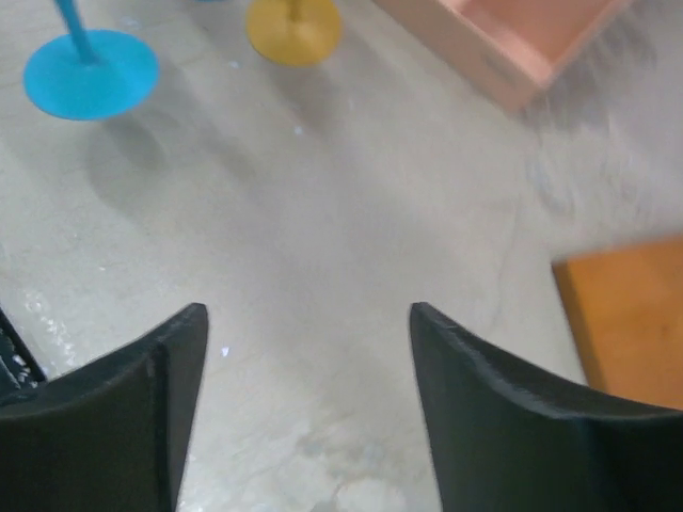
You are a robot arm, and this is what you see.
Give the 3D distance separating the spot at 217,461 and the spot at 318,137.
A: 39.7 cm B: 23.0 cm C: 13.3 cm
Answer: B
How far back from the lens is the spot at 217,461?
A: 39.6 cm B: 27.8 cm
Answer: B
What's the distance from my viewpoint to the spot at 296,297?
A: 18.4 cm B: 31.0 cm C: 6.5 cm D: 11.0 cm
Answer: B
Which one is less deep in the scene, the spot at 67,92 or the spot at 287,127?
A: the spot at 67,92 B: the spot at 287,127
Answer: A
